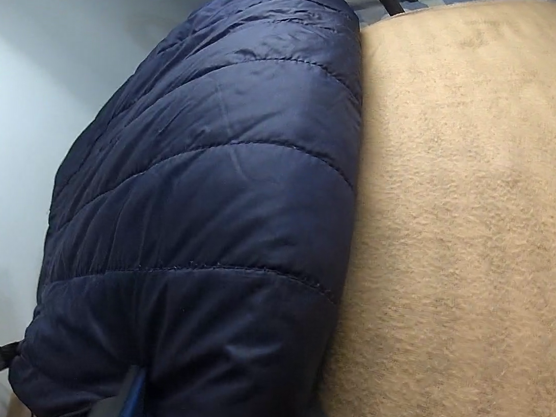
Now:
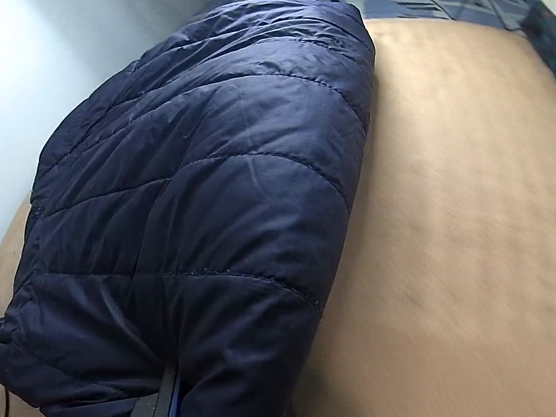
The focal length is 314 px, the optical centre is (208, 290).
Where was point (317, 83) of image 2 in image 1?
moved
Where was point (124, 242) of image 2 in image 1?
moved
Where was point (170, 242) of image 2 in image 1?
moved
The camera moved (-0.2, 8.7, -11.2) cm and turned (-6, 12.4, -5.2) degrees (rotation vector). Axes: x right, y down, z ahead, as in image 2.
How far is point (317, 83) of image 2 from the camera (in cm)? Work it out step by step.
Match in image 1: it moved, so can't triangulate
Depth ~ 10.5 cm
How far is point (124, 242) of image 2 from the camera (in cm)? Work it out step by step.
Match in image 1: it moved, so can't triangulate
Depth ~ 13.5 cm
